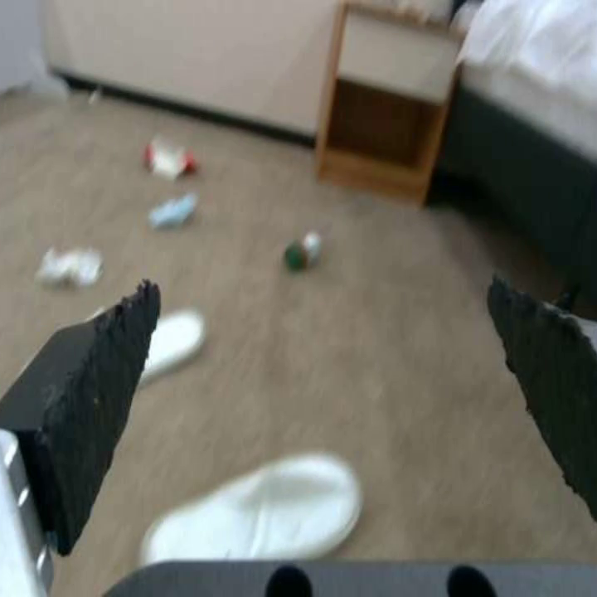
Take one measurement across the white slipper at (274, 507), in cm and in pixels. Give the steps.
Actual size ≈ 23.3 cm
Edge pixels: (171, 511), (360, 504)
Size in pixels = √((360 - 171)² + (511 - 504)²) = 189 px
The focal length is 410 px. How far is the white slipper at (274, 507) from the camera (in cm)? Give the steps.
Depth = focal length · actual size / size in pixels = 410 · 23.3 / 189 = 50.5 cm
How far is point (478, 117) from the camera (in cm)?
116.2
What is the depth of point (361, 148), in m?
1.490
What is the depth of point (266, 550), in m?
0.455
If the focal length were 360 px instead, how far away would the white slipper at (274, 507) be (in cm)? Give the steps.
Depth = focal length · actual size / size in pixels = 360 · 23.3 / 189 = 44.4 cm
